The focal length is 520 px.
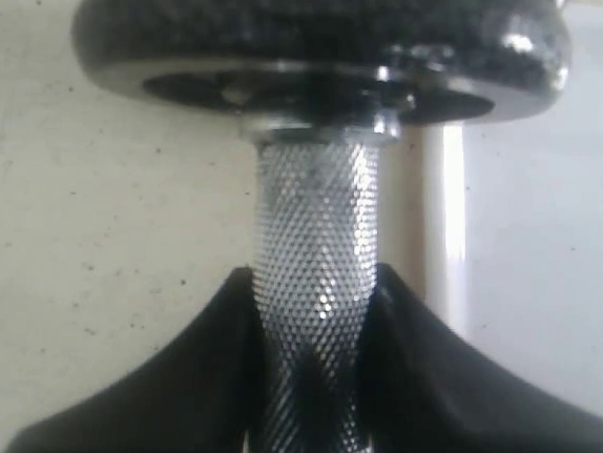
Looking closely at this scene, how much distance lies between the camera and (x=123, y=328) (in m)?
0.142

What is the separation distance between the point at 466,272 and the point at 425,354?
0.330 ft

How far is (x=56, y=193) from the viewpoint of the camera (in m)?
0.139

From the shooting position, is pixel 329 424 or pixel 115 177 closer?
pixel 329 424

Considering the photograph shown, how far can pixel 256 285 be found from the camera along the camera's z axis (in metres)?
0.102

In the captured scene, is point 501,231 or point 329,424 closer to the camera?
point 329,424

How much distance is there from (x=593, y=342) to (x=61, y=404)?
0.174m

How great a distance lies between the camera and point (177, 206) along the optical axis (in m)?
0.147

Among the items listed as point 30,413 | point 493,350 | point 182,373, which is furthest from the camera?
point 493,350

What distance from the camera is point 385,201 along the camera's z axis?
166mm

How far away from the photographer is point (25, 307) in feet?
0.445

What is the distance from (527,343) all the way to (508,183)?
5.5 centimetres

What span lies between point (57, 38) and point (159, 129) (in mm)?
35

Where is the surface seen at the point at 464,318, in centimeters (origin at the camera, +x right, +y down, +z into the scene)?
(5.4, 3.1, 17.4)

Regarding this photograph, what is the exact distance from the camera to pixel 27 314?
5.34 inches

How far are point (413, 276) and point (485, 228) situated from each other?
0.107 feet

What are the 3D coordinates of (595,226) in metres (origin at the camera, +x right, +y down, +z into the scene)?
(0.108, 0.000, 0.190)

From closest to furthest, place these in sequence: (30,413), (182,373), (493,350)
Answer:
(182,373) < (30,413) < (493,350)

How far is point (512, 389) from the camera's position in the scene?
0.238 feet

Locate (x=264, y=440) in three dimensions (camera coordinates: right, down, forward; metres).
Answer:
(-0.007, 0.041, 0.101)

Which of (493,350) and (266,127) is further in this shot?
(493,350)

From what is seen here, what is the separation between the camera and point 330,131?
0.290 feet
